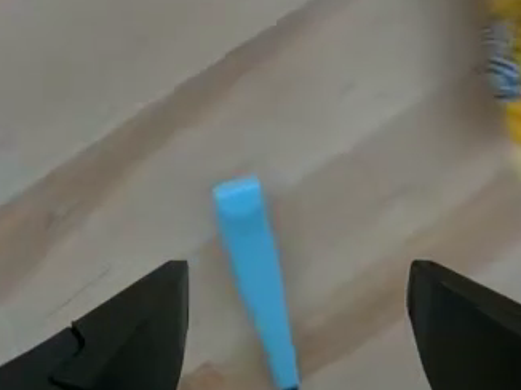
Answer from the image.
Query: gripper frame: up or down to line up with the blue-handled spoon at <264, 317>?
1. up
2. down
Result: 2
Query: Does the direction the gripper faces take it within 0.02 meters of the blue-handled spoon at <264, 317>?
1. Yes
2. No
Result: 2
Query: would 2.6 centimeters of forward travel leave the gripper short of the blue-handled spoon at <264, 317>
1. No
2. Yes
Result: 2
